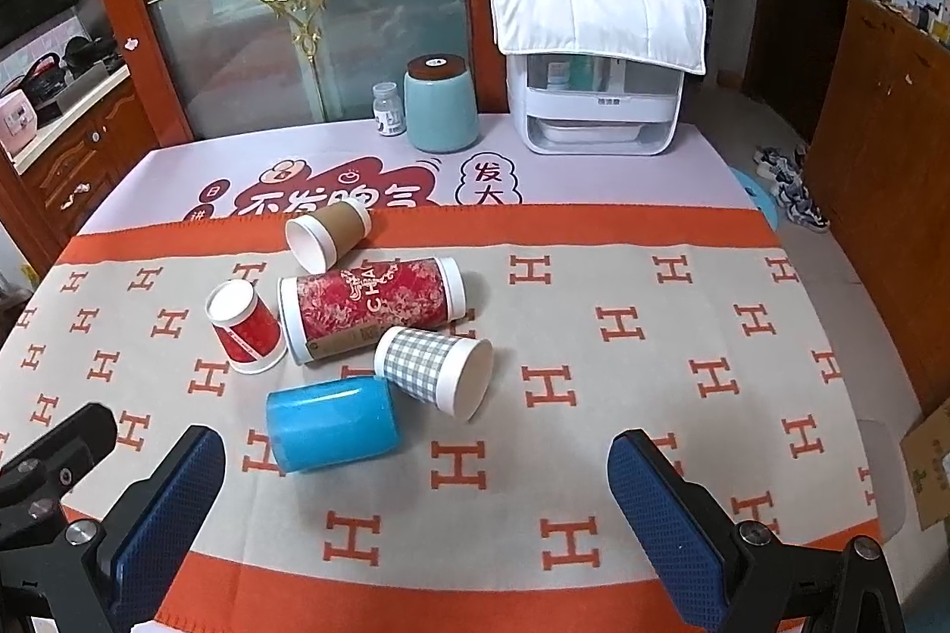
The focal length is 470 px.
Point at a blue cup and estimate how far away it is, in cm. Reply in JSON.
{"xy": [329, 422], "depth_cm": 36.5}
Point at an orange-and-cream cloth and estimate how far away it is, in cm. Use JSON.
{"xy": [460, 597], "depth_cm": 30.9}
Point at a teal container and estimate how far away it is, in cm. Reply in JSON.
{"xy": [439, 88], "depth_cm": 63.0}
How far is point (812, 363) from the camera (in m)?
0.38
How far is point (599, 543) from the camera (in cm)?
32.0
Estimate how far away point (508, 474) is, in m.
0.37
